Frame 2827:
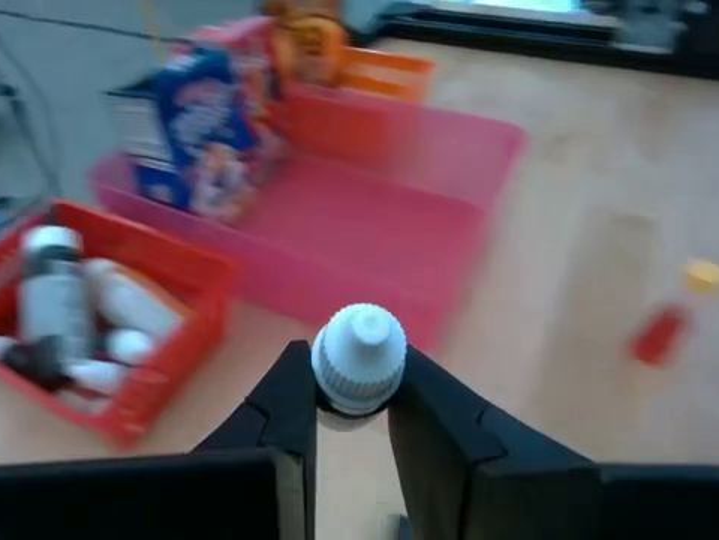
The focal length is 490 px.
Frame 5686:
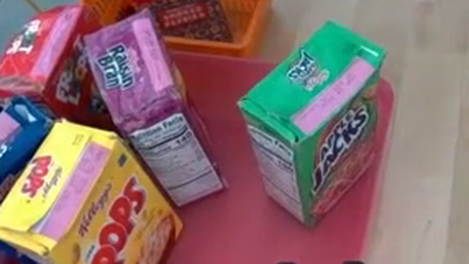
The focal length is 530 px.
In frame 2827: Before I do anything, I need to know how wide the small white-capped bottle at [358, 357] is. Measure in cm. 2 cm
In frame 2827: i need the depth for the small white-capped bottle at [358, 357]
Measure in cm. 8 cm
